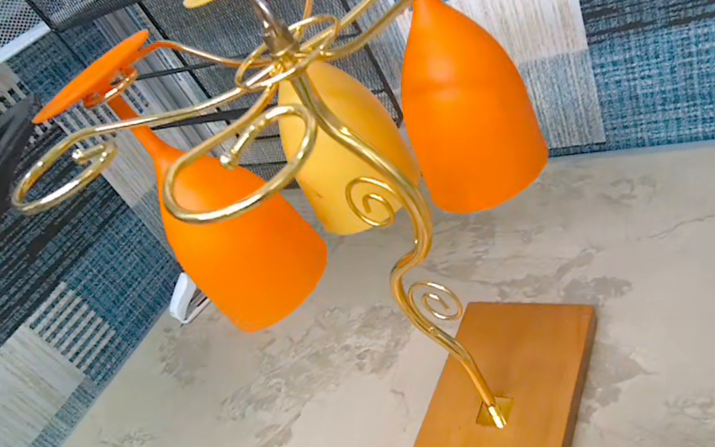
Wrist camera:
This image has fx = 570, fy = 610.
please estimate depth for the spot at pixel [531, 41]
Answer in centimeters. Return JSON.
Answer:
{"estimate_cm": 63.5}
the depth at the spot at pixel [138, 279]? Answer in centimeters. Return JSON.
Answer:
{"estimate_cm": 91.7}
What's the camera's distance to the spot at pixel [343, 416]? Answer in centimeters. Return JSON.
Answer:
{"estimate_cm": 53.9}
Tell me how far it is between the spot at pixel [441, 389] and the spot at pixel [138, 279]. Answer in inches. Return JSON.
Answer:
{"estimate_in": 23.6}
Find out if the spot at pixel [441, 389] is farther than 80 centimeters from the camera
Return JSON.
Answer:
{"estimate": false}
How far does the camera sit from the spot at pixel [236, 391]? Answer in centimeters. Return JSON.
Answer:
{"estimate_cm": 64.0}
